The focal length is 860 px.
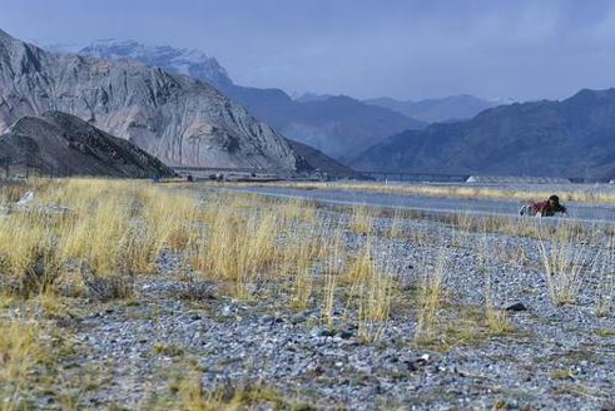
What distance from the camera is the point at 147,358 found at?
6.18m

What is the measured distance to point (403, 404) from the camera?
207 inches

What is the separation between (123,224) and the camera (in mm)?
14997

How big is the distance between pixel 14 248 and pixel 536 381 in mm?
6704

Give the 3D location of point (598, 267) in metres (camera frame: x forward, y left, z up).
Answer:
(13.22, -4.50, -0.96)

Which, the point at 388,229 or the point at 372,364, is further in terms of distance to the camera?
the point at 388,229

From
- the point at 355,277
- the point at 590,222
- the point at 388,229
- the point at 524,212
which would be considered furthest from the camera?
the point at 524,212

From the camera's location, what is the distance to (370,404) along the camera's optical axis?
524 centimetres

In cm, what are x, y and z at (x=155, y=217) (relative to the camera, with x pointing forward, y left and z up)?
(1816, 317, -25)

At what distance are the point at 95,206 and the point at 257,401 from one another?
58.1 feet

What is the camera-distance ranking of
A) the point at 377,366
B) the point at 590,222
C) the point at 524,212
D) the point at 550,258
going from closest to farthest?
the point at 377,366 → the point at 550,258 → the point at 590,222 → the point at 524,212

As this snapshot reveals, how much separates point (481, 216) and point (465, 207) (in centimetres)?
779

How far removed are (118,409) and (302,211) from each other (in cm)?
1983

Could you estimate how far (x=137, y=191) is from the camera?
122 ft

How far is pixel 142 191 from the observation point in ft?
120

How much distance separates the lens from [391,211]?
31189 millimetres

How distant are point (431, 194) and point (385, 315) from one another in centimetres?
4685

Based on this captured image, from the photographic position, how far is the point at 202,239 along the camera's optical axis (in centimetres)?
1280

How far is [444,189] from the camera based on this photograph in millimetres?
66859

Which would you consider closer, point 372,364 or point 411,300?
point 372,364

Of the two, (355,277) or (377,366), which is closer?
(377,366)

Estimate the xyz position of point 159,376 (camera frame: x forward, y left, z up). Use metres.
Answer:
(5.67, 0.97, -1.12)

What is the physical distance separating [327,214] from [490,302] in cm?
1805
